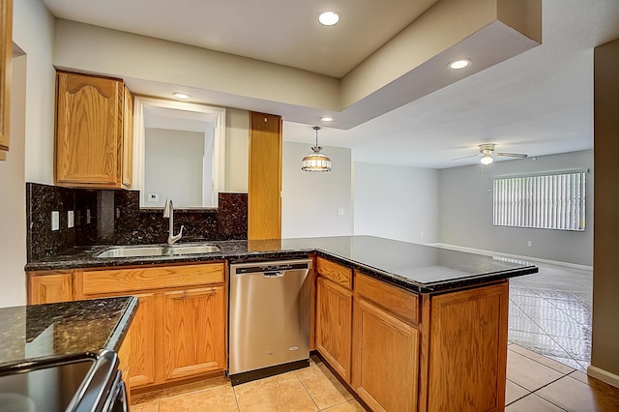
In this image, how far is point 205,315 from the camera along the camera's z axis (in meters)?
2.02

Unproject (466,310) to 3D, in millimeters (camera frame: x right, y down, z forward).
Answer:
(803, 536, 1493)

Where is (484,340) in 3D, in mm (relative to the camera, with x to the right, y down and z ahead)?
(932, 720, 1561)

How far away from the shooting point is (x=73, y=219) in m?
2.24

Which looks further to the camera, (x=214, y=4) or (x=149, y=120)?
(x=149, y=120)

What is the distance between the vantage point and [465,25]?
5.11 ft

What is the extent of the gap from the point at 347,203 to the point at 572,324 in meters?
3.74

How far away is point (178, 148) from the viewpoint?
8.82 feet

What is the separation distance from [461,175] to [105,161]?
877 centimetres

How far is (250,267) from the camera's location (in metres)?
2.10

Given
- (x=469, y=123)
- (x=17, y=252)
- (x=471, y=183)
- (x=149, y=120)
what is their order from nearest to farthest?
(x=17, y=252) → (x=149, y=120) → (x=469, y=123) → (x=471, y=183)

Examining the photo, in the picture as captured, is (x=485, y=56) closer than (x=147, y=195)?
Yes

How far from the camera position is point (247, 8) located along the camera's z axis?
181 centimetres

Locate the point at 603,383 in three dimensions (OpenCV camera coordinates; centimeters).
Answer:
(210, 127, 209)

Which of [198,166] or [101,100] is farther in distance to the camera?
[198,166]

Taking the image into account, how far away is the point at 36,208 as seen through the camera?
1.73 m

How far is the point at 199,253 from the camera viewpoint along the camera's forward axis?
2.04 metres

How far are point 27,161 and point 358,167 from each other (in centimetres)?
711

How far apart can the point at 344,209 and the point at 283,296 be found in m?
3.91

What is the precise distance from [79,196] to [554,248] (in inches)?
330

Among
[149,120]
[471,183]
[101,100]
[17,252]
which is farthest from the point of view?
[471,183]

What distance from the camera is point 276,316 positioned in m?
2.19

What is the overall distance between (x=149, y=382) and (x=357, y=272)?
1.52 m
